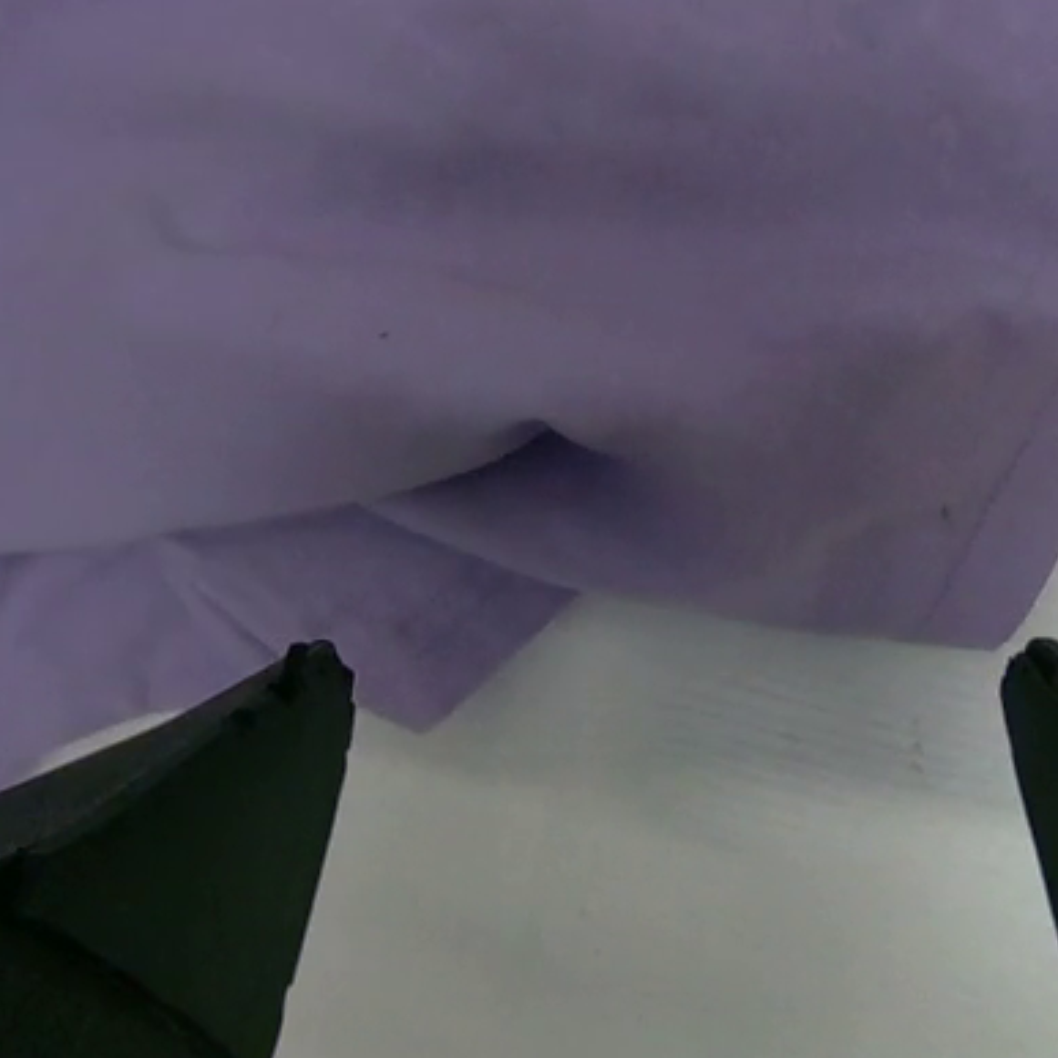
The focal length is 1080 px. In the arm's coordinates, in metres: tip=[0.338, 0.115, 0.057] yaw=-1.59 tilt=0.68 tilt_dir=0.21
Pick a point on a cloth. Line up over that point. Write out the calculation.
Cloth: pixel (381, 244)
Going straight down, the gripper lands at: (741, 548)
Gap right in the picture ≈ -0.072 m
Gap up in the picture ≈ 0.062 m
Picture right, in the arm's axes = (cos(yaw), sin(yaw)) = (cos(-1.59), sin(-1.59)) = (-0.019, -1.000)
Picture up, in the arm's axes = (-sin(yaw), cos(yaw)) = (1.000, -0.019)
Move = gap right × picture right + gap up × picture up = -0.072 × (-0.019, -1.000) + 0.062 × (1.000, -0.019) = (0.063, 0.071) m
New position = tip + move = (0.338, 0.115) + (0.063, 0.071) = (0.401, 0.186) m
Distance to move = √(0.063² + 0.071²) = 0.095 m
Lined up to begin with (within 0.02 m)? 0.095 ≥ 0.02, so no
